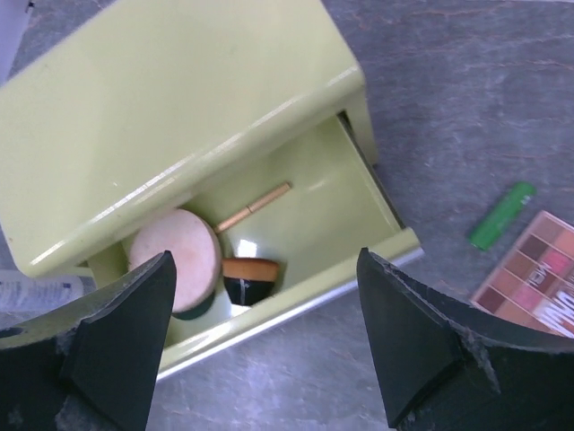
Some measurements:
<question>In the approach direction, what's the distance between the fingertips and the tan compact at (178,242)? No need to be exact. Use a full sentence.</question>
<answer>For the fingertips to be even with the tan compact at (178,242), the arm must advance 11 cm.</answer>
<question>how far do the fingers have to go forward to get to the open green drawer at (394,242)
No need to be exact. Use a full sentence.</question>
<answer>Depth-wise, along the approach, the open green drawer at (394,242) lies in front of the fingers by 6 cm.</answer>
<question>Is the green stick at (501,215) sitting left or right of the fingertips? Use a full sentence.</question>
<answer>In the photo, the green stick at (501,215) is found to the right of the gripper.</answer>
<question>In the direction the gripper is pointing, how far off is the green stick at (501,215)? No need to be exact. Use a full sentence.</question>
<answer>The approach depth from the fingertips to the green stick at (501,215) is about 13 cm.</answer>
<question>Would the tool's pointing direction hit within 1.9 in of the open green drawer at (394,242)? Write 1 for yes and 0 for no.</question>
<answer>0</answer>
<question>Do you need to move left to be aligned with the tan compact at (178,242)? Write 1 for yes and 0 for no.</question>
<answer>1</answer>
